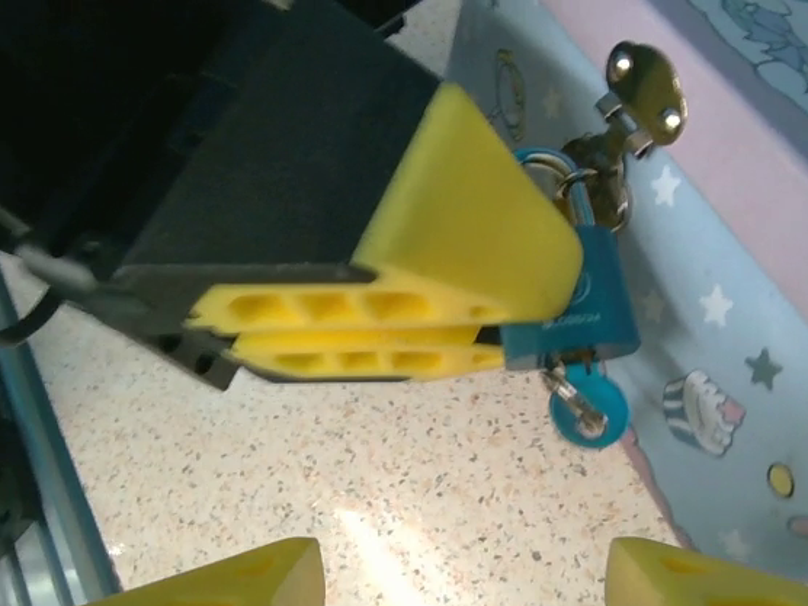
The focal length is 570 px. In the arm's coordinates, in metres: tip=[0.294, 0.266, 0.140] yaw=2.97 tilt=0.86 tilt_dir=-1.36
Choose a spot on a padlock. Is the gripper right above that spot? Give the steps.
Padlock: at (596, 327)
Going straight down, the gripper lands at: (605, 551)
Gap right in the image ≈ 0.025 m
Gap up in the image ≈ 0.039 m
Image right, in the arm's axes = (cos(yaw), sin(yaw)) = (cos(2.97), sin(2.97)) = (-0.985, 0.171)
Image up, in the arm's axes = (-sin(yaw), cos(yaw)) = (-0.171, -0.985)
Move = gap right × image right + gap up × image up = 0.025 × (-0.985, 0.171) + 0.039 × (-0.171, -0.985) = (-0.031, -0.034) m
Target = tip + move = (0.294, 0.266) + (-0.031, -0.034) = (0.263, 0.232) m
Length of the move = √((-0.031)² + (-0.034)²) = 0.046 m
Lined up (within 0.02 m)? 0.046 ≥ 0.02, so no
